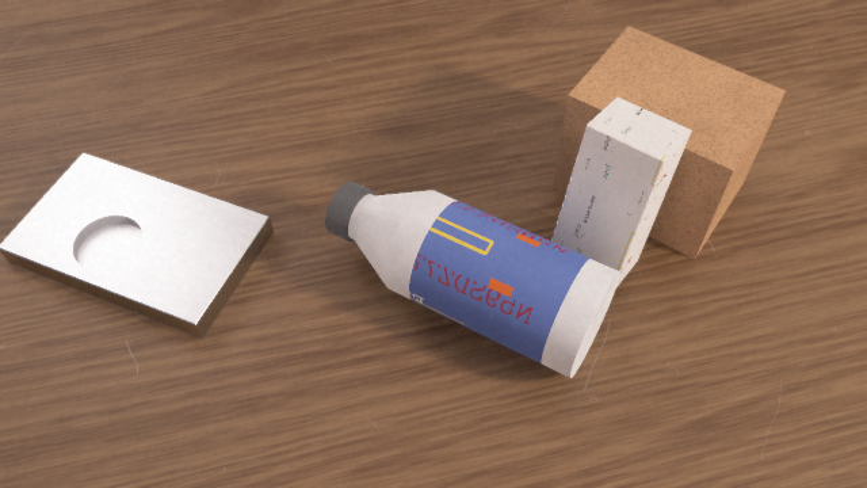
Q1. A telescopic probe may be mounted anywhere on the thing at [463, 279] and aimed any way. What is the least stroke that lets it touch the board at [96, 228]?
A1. 0.04 m

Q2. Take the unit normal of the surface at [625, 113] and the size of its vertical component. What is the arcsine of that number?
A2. 76°

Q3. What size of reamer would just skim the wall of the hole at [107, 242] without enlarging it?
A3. 0.04 m

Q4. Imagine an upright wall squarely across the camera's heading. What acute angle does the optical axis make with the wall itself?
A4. 36°

